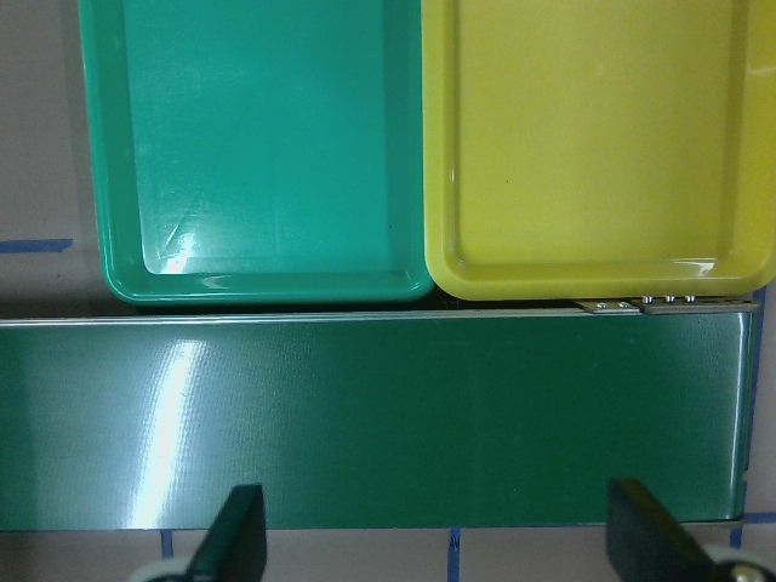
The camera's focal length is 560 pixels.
Do I correct left or right to get aligned with the green tray located at (255, 126)?
Left.
How far must the arm move sideways so the gripper is aligned with the yellow tray located at (599, 130)? Answer in centimetres. Don't use digits.
Right: fourteen centimetres.
how far do I still have to push forward to be even with the green tray located at (255, 126)
Answer in centimetres. Don't use digits.
Twenty-eight centimetres.
Project the fingertip-to-yellow tray located at (599, 130) vector onto the approach axis: how long is it? Answer in centimetres. Don't use digits.
Twenty-eight centimetres.
